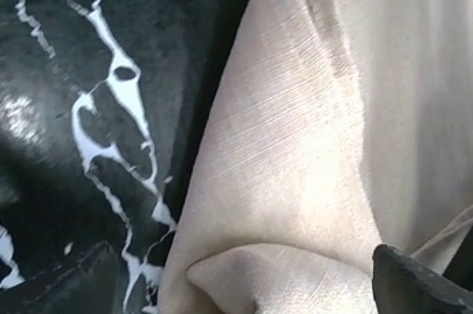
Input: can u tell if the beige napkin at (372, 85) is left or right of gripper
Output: right
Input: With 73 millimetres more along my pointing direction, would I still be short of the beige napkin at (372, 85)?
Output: Yes.
